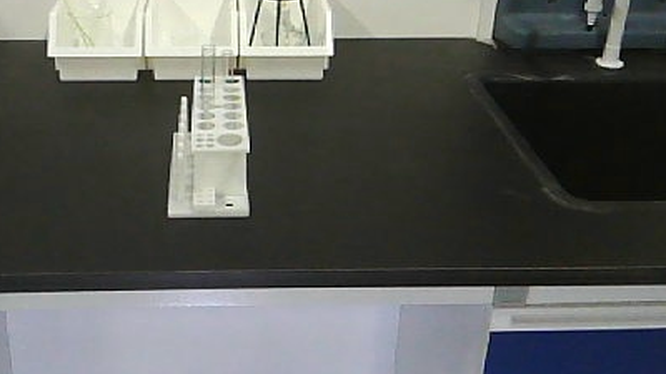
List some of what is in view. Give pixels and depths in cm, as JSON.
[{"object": "clear glass beaker", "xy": [94, 17], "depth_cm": 149.7}, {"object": "yellow green stirring stick", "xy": [79, 25], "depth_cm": 143.5}, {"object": "large clear test tube", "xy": [207, 62], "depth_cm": 135.0}, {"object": "clear glass erlenmeyer flask", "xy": [278, 22], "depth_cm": 146.0}]
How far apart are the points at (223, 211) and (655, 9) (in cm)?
101.4
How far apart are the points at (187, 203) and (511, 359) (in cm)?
43.8
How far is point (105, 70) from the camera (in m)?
1.364
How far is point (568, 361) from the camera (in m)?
0.992
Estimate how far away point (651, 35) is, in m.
1.449
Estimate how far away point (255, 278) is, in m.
0.906
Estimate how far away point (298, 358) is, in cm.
142.6
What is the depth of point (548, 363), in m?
0.998
